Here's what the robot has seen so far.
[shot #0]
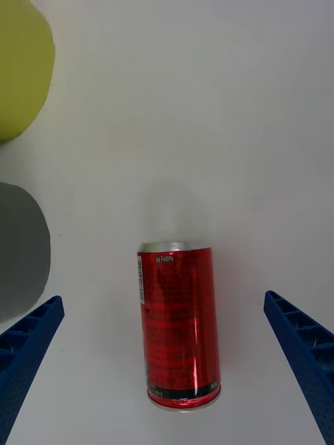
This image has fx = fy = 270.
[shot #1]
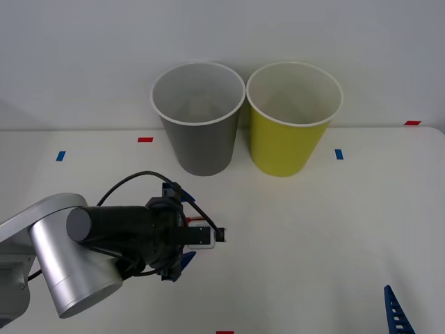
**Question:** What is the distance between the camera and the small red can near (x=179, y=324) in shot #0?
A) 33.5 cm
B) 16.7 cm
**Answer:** B

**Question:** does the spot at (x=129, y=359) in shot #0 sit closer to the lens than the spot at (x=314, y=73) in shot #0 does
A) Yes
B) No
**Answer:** B

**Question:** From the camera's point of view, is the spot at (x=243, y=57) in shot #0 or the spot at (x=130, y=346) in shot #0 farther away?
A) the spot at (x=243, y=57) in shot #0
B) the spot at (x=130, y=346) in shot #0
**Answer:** B

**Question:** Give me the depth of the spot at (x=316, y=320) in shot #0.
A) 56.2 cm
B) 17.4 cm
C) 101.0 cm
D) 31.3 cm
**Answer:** B

